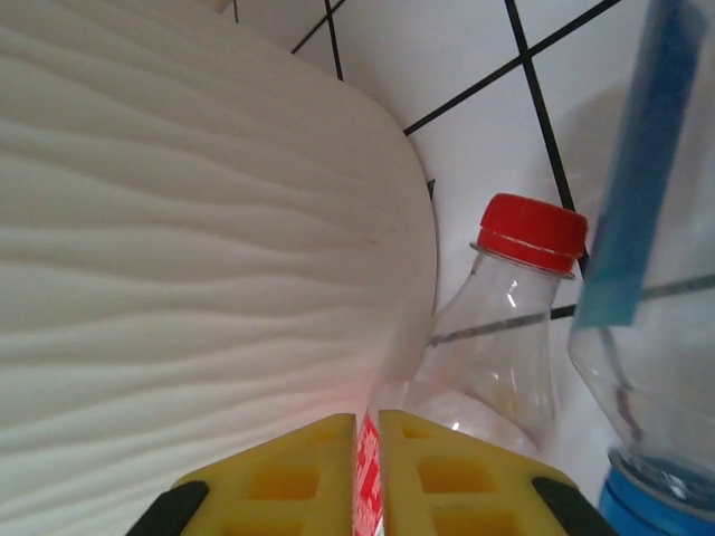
Q: between the bin wall at (190, 225) and pixel (523, 66) which is further from camera
A: pixel (523, 66)
Q: How much distance separates the camera from pixel (114, 288)?
A: 100 millimetres
Q: Please report the distance between the lens and the red-capped bottle at (504, 335).
A: 168 millimetres
Q: Find the depth of pixel (329, 443).
A: 75 millimetres
Q: Which one is more distant from the lens: pixel (418, 245) or pixel (125, 76)?
A: pixel (418, 245)
Q: At what distance from the camera does pixel (383, 252) appear?
A: 171 millimetres
